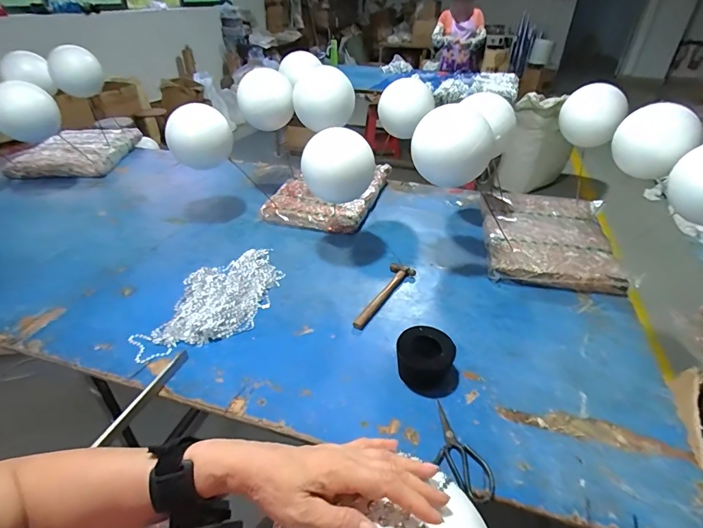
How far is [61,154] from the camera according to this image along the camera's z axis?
6.644 ft

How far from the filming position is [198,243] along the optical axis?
4.249 ft

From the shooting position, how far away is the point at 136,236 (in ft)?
4.385

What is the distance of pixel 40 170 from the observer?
6.343 feet

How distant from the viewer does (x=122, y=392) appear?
105.0cm

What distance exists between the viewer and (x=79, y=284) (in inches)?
46.17

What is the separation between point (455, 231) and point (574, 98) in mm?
606

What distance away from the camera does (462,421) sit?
0.743 m

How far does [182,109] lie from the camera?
1.232 metres

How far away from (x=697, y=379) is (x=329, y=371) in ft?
2.725

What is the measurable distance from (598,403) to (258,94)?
1.426 meters

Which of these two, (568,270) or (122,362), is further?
(568,270)

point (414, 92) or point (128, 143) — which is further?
point (128, 143)

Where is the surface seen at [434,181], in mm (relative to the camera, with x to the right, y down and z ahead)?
(221, -219, 1034)

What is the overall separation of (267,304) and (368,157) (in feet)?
1.535

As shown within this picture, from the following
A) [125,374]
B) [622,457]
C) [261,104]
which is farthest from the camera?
[261,104]

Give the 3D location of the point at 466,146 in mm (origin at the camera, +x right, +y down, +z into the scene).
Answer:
(284, -291, 967)

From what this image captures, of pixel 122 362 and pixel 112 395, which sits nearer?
pixel 122 362

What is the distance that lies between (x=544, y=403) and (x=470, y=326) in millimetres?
238

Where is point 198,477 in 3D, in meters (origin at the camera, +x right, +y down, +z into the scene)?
(-0.115, 0.161, 0.294)

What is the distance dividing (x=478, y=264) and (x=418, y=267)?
0.185 meters

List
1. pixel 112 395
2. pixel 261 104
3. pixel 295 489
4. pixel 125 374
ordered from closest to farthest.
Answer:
pixel 295 489
pixel 125 374
pixel 112 395
pixel 261 104

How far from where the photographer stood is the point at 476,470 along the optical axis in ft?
2.164
